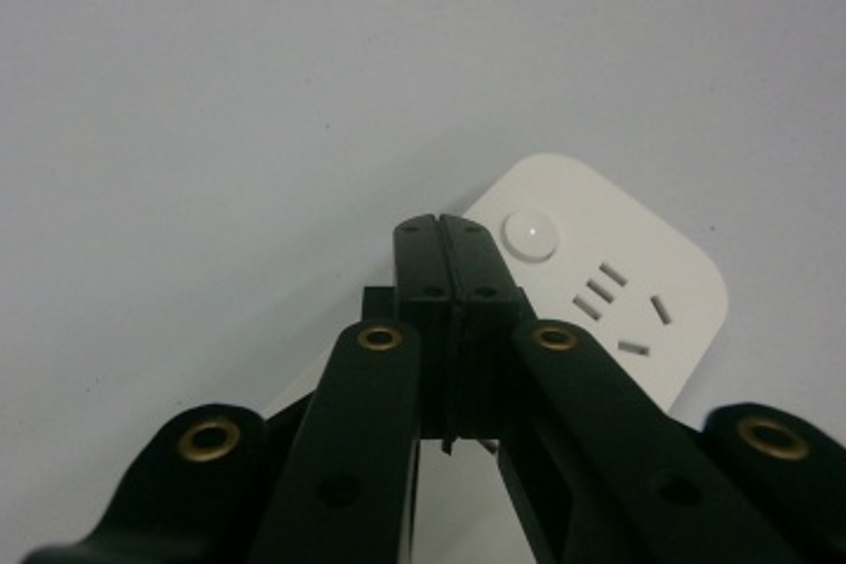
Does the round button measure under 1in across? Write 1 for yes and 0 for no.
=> 1
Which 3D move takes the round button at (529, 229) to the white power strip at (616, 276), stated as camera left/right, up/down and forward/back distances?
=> right by 0.9in, down by 0.5in and back by 0.0in
